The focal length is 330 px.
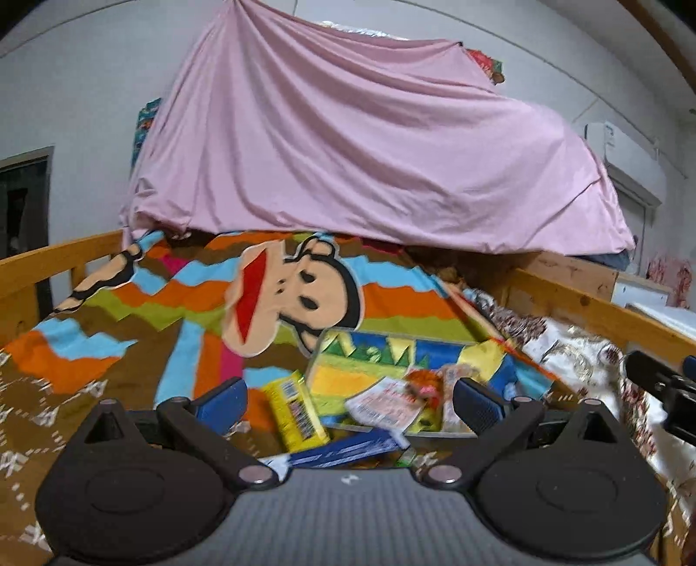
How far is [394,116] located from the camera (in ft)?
2.58

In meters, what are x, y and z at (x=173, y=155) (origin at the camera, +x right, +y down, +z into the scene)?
(-0.516, -0.426, 0.759)

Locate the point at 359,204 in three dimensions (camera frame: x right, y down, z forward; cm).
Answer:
(1.8, -25.5, 81.6)

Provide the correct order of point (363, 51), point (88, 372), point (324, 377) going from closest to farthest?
point (88, 372)
point (324, 377)
point (363, 51)

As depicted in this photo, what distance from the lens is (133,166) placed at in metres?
0.92

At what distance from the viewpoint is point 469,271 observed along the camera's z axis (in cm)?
101.7

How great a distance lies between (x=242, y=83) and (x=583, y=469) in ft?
3.75

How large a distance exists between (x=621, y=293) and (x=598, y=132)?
3.876 ft

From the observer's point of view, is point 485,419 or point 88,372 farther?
point 88,372

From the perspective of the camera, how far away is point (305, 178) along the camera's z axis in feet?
2.74

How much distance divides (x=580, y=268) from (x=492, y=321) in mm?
271

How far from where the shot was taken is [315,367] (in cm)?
52.5

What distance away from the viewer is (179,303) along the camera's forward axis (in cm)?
54.2

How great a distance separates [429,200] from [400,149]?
0.16 m

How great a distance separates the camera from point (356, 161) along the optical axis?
2.669ft

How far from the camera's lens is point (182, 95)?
0.75 meters

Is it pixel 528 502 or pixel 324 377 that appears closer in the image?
pixel 528 502

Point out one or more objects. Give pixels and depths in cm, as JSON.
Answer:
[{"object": "white-and-red packet", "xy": [383, 409], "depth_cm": 43.7}, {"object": "colourful printed bag", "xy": [392, 362], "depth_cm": 57.6}, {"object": "blue-and-white flat packet", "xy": [348, 449], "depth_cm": 33.3}, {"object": "striped blanket", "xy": [174, 314], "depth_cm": 49.9}, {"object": "yellow packet", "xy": [296, 414], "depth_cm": 37.4}]
